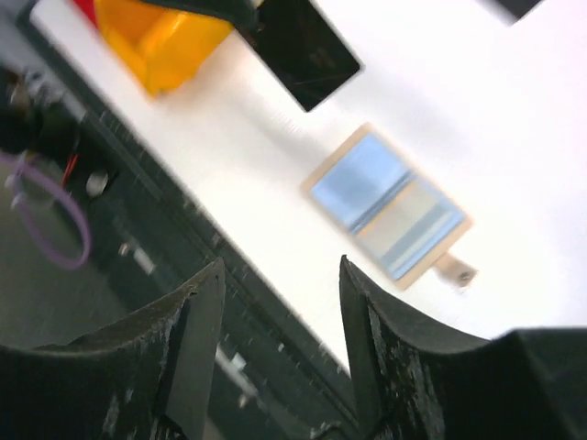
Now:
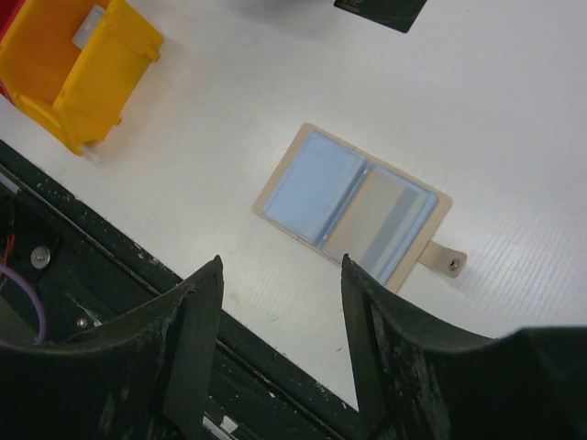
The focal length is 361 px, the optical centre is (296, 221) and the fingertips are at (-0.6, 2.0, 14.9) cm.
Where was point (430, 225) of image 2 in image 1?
[450, 239]
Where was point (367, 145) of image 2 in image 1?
[415, 155]
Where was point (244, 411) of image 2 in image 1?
[254, 353]
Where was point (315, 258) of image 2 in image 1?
[346, 242]
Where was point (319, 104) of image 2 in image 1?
[383, 108]
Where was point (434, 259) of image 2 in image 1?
[448, 267]
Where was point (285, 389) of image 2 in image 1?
[293, 343]
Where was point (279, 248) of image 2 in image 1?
[316, 227]
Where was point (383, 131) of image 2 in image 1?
[432, 148]
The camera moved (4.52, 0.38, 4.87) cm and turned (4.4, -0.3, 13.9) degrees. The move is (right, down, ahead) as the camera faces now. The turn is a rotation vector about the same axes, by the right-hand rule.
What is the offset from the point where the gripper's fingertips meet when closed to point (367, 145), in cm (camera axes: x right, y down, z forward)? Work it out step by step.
Match in image 1: (415, 155)
Lens distortion: small
Corrected for the turn = (415, 155) rotated by (-4.4, 0.3, -13.9) degrees = (400, 157)
Parallax in x = 400 − 367 = 33 px
Pixels from centre = 400 − 296 = 104 px
Depth = (focal length × move right − pixels from centre × move ahead) ÷ parallax = (361 × 4.52 − 104 × 4.87) ÷ 33 = (1631.72 − 506.48) ÷ 33 = 1125.24 ÷ 33 = 34.1 cm
Right of the camera = (x − centre x) × depth ÷ focal length = (367 − 296) × 34.1 ÷ 361 = 6.7 cm
Down from the camera = (y − centre y) × depth ÷ focal length = (145 − 221) × 34.1 ÷ 361 = -7.2 cm
From the fingertips = (right, down, depth) − fingertips = (6.7, -7.2, 34.1) − (-0.6, 2.0, 14.9) = (7.3, -9.2, 19.2) cm
Is that point where the fingertips would close? no
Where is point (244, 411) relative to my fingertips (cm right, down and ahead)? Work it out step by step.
Match in image 1: (254, 353)
Lens distortion: small
Corrected for the turn = (254, 353) rotated by (-4.4, 0.3, -13.9) degrees = (292, 391)
Parallax in x = 292 − 244 = 48 px
Pixels from centre = 292 − 296 = -4 px
Depth = (focal length × move right − pixels from centre × move ahead) ÷ parallax = (361 × 4.52 − (-4) × 4.87) ÷ 48 = (1631.72 − (-19.48)) ÷ 48 = 1651.2 ÷ 48 = 34.4 cm
Right of the camera = (x − centre x) × depth ÷ focal length = (244 − 296) × 34.4 ÷ 361 = -5.0 cm
Down from the camera = (y − centre y) × depth ÷ focal length = (411 − 221) × 34.4 ÷ 361 = 18.1 cm
From the fingertips = (right, down, depth) − fingertips = (-5.0, 18.1, 34.4) − (-0.6, 2.0, 14.9) = (-4.4, 16.1, 19.5) cm
Is that point where the fingertips would close? no
